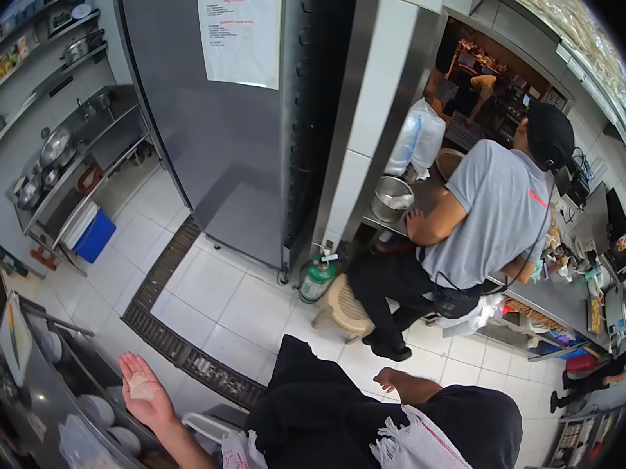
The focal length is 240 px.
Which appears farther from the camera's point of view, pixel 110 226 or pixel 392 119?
pixel 110 226

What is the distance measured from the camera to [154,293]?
4.812 feet

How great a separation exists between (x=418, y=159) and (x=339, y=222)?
1.388 feet

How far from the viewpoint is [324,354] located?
1.352 metres

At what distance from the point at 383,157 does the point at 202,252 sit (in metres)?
1.454

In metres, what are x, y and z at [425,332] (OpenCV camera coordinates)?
(0.854, 0.719, 1.550)

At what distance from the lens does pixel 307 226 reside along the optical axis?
106.7 centimetres

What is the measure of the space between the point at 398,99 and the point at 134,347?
1.936 meters

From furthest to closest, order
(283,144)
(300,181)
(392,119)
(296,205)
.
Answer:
(296,205), (300,181), (283,144), (392,119)

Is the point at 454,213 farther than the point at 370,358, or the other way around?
the point at 370,358

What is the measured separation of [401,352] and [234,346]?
1.016m

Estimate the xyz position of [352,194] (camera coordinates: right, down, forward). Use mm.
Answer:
(120, -122, 713)

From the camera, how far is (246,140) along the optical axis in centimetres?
160.4

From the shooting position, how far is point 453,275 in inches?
26.46

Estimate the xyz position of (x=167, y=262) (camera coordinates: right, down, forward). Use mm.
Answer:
(-1120, 216, 1602)

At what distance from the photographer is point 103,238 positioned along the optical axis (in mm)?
1485

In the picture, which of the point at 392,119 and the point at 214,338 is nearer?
the point at 392,119

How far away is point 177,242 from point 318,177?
1.417m

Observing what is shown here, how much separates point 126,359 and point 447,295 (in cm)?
87.4

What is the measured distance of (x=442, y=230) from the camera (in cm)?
61.8

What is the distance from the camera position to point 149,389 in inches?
12.26

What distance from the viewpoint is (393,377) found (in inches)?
23.97

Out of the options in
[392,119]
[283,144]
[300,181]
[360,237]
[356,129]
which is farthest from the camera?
[360,237]
